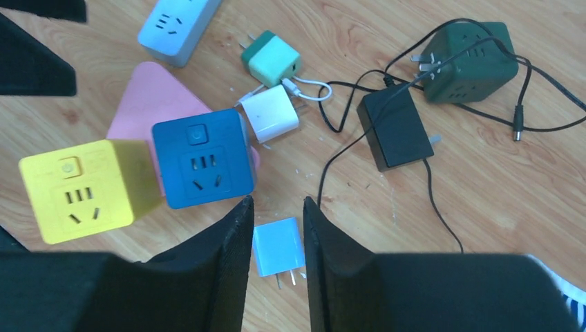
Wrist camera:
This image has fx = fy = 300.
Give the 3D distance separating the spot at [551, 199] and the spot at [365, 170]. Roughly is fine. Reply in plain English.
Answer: The distance separating the spot at [551, 199] and the spot at [365, 170] is roughly 186 millimeters.
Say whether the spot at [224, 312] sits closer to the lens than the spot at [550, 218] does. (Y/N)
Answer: Y
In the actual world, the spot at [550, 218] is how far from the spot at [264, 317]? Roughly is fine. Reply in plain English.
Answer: A straight line from the spot at [550, 218] to the spot at [264, 317] would be 289 millimeters long.
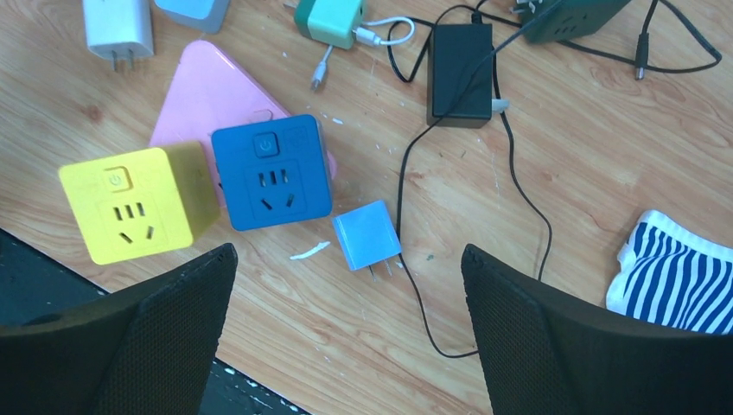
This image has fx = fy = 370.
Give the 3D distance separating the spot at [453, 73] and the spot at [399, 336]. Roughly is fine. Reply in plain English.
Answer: The distance separating the spot at [453, 73] and the spot at [399, 336] is roughly 206 millimeters.
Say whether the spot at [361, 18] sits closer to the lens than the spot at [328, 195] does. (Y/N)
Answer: N
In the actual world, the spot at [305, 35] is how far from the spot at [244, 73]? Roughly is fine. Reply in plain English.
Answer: A straight line from the spot at [305, 35] to the spot at [244, 73] would be 72 millimeters long.
